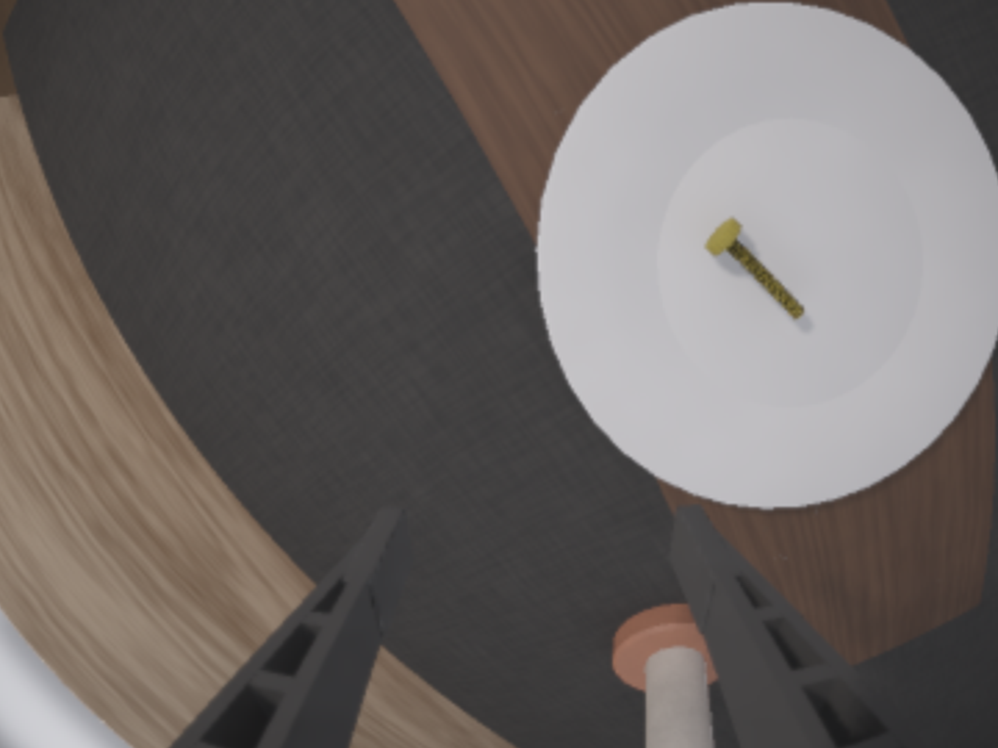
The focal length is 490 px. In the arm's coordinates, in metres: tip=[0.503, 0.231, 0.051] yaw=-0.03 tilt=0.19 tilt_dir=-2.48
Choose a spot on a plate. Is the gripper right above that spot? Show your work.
Plate: pixel (819, 209)
Where the gripper would land: (577, 368)
Gap right in the picture ≈ 0.113 m
Gap up in the picture ≈ 0.081 m
Picture right, in the arm's axes = (cos(yaw), sin(yaw)) = (cos(-0.03), sin(-0.03)) = (1.000, -0.030)
Picture up, in the arm's axes = (-sin(yaw), cos(yaw)) = (0.030, 1.000)
Move = gap right × picture right + gap up × picture up = 0.113 × (1.000, -0.030) + 0.081 × (0.030, 1.000) = (0.115, 0.078) m
Goal = tip + move = (0.503, 0.231) + (0.115, 0.078) = (0.618, 0.309) m
Distance to move = √(0.115² + 0.078²) = 0.139 m
Lined up (within 0.02 m)? 0.139 ≥ 0.02, so no
